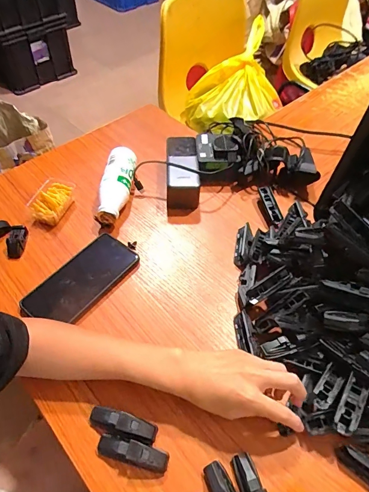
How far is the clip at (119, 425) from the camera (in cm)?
35.7
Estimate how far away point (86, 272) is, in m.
0.461
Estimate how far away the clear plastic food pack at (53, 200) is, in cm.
54.5
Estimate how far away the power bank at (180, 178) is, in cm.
57.7
